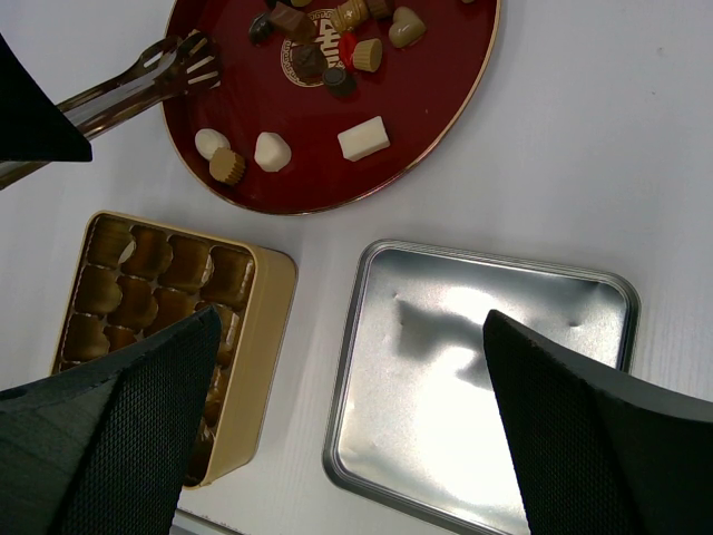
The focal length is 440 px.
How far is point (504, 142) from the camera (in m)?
0.311
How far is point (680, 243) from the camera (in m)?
0.267
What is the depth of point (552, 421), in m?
0.097
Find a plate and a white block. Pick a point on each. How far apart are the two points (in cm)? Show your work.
Plate: pixel (421, 88), depth ~ 33.3 cm
White block: pixel (368, 138), depth ~ 32.8 cm
Gap across the image ~ 5.8 cm
Depth gap = 33.3 - 32.8 = 0.5 cm
Total distance = sqrt(gap across the image**2 + depth gap**2) = sqrt(5.8**2 + 0.5**2) = 5.8 cm
